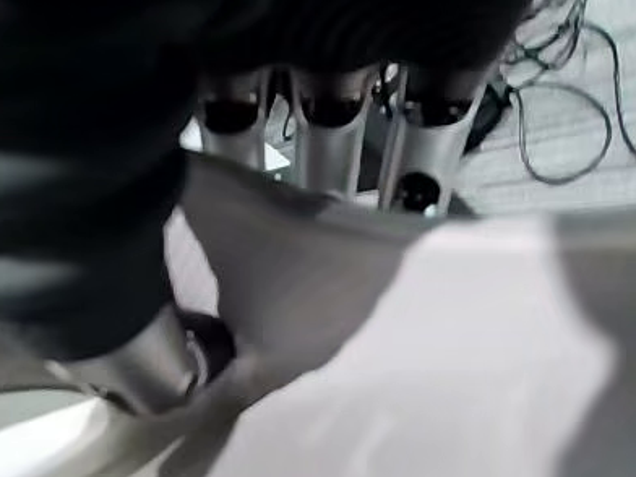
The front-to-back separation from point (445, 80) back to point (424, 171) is 27 mm.
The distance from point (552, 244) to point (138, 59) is 94 mm.
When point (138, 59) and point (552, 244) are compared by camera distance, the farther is point (552, 244).
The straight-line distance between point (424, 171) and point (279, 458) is 72 mm.
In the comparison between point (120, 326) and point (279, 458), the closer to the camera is point (120, 326).
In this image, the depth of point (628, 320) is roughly 106 mm.
